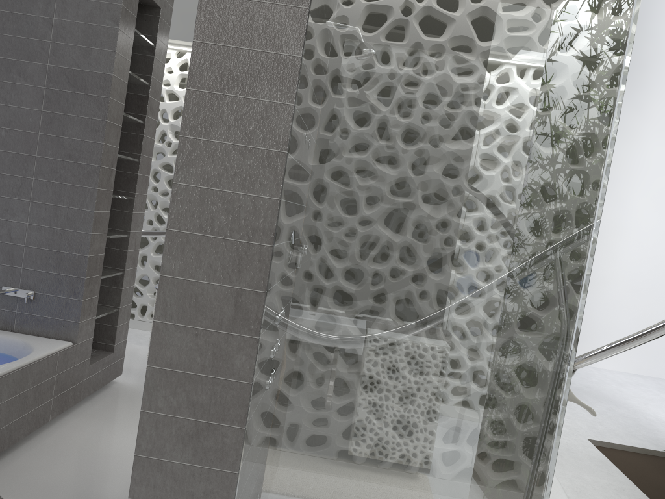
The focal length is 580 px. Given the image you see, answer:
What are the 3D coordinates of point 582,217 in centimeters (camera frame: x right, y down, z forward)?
(69, -9, 159)

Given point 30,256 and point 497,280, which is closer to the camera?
point 497,280

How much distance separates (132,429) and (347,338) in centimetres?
233

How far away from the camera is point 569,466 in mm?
4371

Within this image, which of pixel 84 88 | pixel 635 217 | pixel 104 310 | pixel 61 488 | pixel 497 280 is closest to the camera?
pixel 497 280

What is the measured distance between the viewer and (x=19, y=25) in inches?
132

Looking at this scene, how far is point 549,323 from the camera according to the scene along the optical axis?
161 cm

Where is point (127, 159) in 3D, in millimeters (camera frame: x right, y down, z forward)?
(-1363, -598, 3830)

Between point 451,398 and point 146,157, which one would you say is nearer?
point 451,398

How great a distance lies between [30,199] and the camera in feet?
11.1

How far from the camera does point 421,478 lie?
5.40ft

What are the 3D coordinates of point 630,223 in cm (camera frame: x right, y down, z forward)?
(433, -38, 836)

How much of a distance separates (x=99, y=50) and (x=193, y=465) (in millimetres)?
2608

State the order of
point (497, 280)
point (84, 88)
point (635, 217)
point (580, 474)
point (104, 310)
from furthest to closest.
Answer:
point (635, 217), point (580, 474), point (104, 310), point (84, 88), point (497, 280)

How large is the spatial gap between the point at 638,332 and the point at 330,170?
1.84m

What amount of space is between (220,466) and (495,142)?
1207mm

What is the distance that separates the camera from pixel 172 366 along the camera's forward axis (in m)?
1.66

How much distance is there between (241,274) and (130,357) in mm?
3618

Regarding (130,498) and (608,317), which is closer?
(130,498)

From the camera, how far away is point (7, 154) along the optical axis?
133 inches

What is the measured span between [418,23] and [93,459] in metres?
2.67

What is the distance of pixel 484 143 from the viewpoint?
1.59 metres

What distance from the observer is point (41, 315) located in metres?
3.43
